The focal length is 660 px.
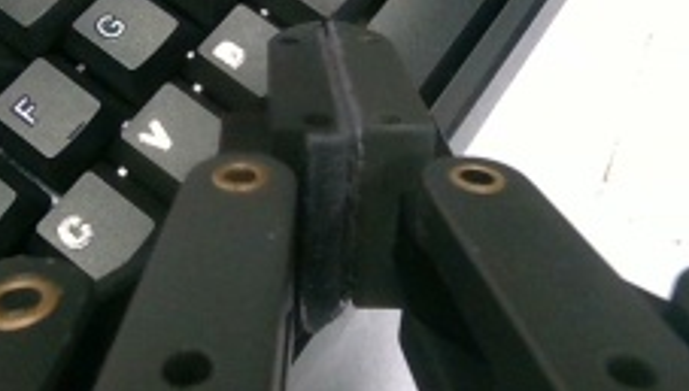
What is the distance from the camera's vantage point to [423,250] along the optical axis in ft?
0.259

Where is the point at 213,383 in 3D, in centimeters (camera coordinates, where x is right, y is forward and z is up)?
(-1.0, 5.2, -1.5)

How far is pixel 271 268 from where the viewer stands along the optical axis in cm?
6.4

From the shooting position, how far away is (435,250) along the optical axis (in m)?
0.075

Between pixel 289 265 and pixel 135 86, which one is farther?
pixel 135 86

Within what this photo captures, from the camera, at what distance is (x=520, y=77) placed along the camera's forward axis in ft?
0.444

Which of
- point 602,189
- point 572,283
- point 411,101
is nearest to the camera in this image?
point 572,283

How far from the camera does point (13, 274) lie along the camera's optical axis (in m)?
0.064

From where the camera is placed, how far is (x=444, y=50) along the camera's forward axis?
0.376ft

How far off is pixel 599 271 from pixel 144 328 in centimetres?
4.3

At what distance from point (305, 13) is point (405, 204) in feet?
0.150

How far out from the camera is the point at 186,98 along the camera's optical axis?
103 mm

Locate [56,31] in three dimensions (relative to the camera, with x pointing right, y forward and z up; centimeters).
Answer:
(-4.9, 10.5, 2.8)

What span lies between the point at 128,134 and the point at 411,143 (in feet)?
0.150

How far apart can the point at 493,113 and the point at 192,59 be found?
60mm

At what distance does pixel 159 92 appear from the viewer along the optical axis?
10.3cm

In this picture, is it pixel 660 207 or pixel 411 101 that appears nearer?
pixel 411 101

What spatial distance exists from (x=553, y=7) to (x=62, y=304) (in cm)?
11.8

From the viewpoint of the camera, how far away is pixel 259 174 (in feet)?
0.253

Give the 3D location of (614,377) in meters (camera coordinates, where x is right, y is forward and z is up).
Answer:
(0.022, 0.058, -0.015)

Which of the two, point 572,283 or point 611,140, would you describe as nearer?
point 572,283

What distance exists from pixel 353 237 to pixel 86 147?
46mm

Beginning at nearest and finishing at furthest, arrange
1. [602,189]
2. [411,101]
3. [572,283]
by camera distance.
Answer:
[572,283]
[411,101]
[602,189]
